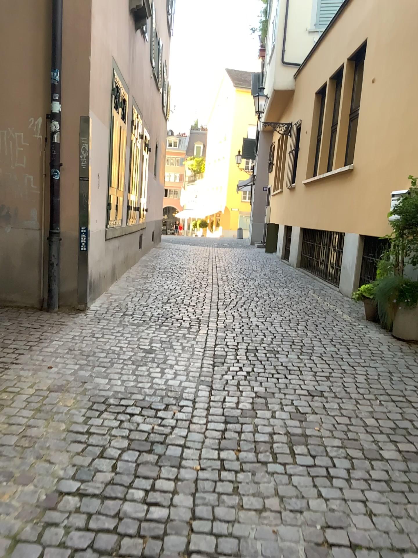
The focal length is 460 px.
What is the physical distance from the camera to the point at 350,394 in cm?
326

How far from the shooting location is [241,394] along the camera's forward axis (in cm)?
318

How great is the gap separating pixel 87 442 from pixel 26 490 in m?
0.46

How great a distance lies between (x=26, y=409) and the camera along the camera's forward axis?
2691 mm

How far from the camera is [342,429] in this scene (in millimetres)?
2721

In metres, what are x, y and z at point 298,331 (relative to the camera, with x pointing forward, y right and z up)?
(4.84, 0.94, -0.61)

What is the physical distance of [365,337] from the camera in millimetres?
4797

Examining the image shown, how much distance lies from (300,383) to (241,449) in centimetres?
110

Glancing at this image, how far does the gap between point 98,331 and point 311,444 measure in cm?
244

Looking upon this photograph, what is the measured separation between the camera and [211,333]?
4590 mm

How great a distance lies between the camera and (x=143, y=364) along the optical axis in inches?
143

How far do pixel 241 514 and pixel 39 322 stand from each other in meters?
3.15

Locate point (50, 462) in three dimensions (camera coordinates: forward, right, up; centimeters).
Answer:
(217, -74, -88)

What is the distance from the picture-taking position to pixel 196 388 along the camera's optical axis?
324 cm

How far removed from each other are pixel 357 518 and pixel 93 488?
111cm

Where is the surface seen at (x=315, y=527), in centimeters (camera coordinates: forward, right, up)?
(184, 43, -101)

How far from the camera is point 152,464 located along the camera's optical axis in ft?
7.36
